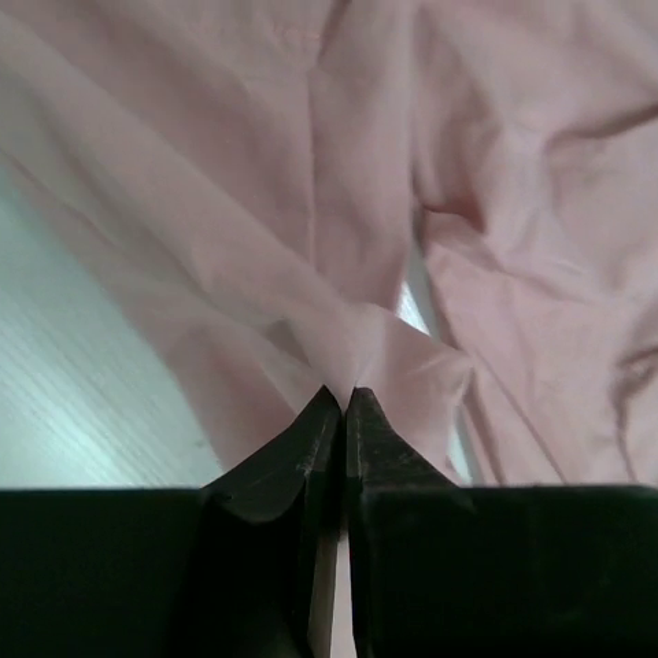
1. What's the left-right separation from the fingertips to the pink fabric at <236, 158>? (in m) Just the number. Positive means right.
-0.051
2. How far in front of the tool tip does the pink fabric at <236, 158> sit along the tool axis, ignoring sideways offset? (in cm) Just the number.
12.5
